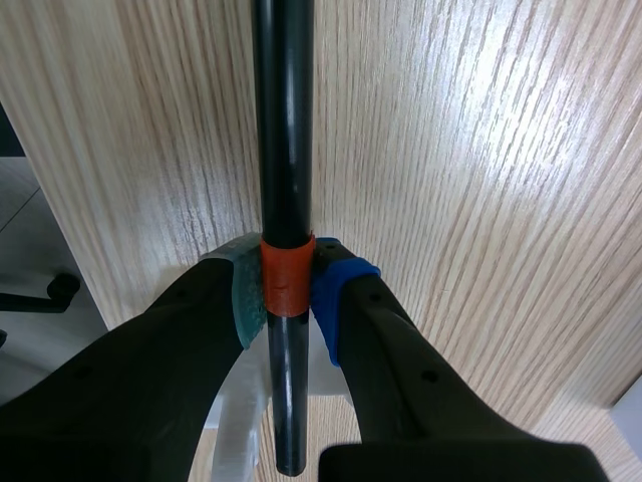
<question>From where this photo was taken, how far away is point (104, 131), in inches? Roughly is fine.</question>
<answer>4 in</answer>
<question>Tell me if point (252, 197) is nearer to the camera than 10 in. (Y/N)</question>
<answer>Y</answer>
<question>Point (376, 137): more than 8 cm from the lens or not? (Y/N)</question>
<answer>Y</answer>
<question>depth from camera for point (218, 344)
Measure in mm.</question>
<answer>90 mm</answer>
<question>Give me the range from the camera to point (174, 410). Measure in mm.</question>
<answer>70 mm</answer>
